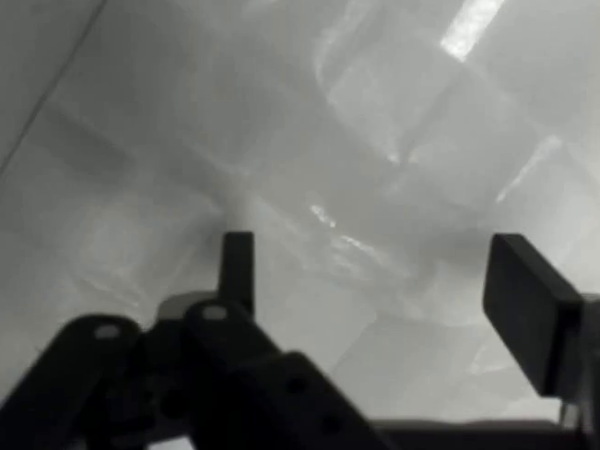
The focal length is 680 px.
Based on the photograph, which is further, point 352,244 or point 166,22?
point 352,244

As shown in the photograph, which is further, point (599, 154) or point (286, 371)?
point (599, 154)

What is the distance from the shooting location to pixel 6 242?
0.551 ft

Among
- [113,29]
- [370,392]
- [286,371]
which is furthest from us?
[370,392]

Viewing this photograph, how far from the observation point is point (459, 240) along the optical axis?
0.597 ft

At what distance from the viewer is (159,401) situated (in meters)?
0.12

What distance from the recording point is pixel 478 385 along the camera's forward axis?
0.655 feet

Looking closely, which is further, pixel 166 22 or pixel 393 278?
pixel 393 278

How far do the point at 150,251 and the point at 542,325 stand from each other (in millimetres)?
94

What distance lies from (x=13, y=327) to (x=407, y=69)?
12.2cm

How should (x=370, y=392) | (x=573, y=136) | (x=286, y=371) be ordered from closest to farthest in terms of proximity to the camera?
(x=286, y=371), (x=573, y=136), (x=370, y=392)

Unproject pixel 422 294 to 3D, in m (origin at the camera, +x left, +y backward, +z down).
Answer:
(-0.033, -0.187, 0.019)

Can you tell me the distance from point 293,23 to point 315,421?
0.10m

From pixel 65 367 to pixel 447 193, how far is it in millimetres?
108

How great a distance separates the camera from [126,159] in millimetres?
164

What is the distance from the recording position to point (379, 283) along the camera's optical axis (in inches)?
7.24

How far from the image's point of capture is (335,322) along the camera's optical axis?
18.7 centimetres

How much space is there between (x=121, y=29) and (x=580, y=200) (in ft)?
0.41

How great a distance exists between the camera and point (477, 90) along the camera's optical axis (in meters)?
0.17

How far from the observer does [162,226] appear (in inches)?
6.73

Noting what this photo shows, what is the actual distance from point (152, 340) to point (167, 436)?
0.02 metres

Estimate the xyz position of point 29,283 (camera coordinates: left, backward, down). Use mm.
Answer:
(71, -172, 15)

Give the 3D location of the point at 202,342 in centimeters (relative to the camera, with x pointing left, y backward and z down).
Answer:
(1.7, -11.4, 2.0)
